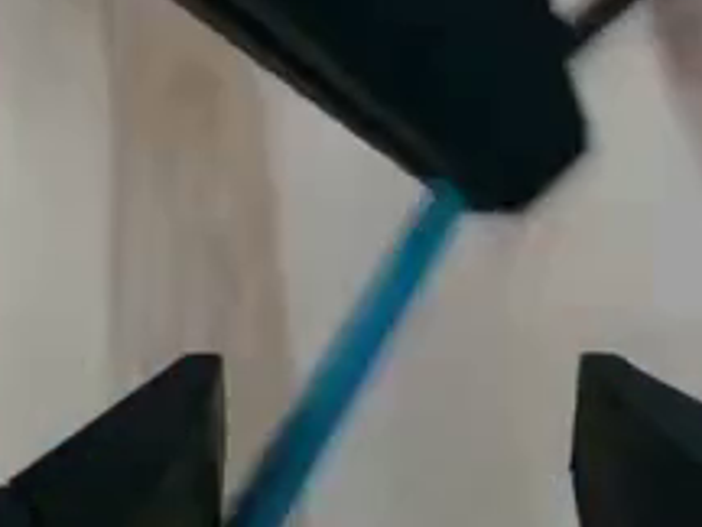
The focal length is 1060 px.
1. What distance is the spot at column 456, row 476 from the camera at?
19.1 centimetres.
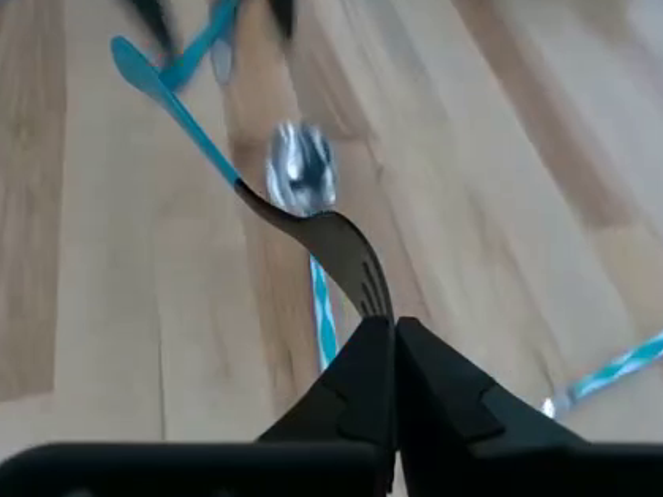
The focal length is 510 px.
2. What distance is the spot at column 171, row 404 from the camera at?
20.9 centimetres.
